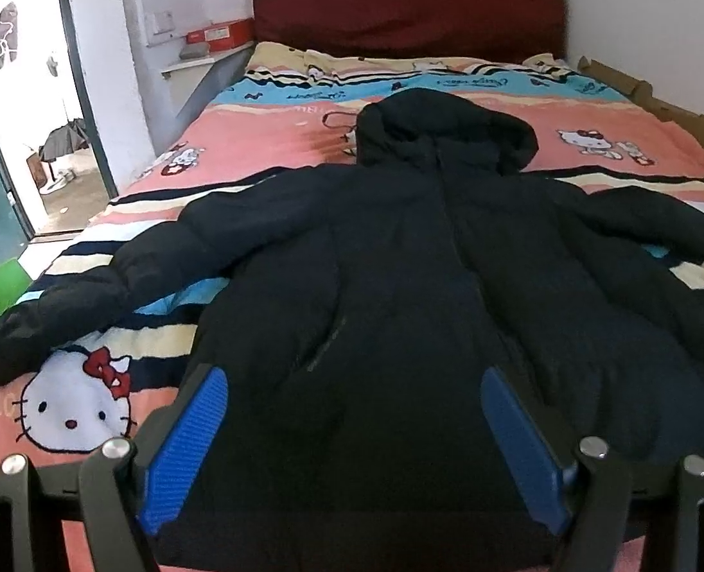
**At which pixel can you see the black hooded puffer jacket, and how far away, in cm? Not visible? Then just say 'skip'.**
column 425, row 318, 32 centimetres

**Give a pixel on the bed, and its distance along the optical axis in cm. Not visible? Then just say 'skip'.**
column 246, row 135, 90 centimetres

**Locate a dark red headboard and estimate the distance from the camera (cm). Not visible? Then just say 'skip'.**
column 404, row 2, 140 centimetres

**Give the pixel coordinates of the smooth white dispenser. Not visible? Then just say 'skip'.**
skip

